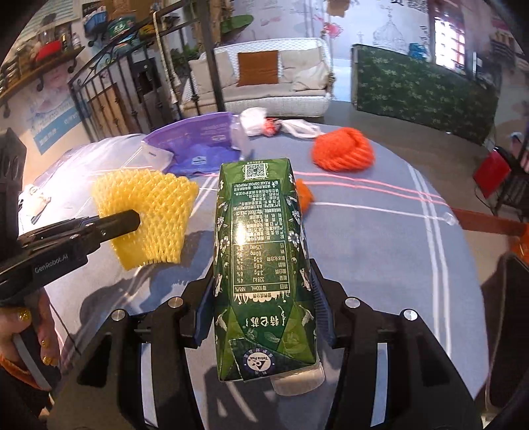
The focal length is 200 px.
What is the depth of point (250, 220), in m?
0.100
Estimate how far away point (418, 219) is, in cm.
19.4
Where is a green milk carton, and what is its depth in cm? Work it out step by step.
Position in the image: (261, 258)
Opposite edges: (213, 280), (310, 269)
Size in pixels = √((310 - 213)² + (280 - 269)²) = 98 px
Real size ≈ 4.6 cm
Depth = focal length · real size / size in pixels = 200 · 4.6 / 98 = 9.4 cm
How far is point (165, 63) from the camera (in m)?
0.629
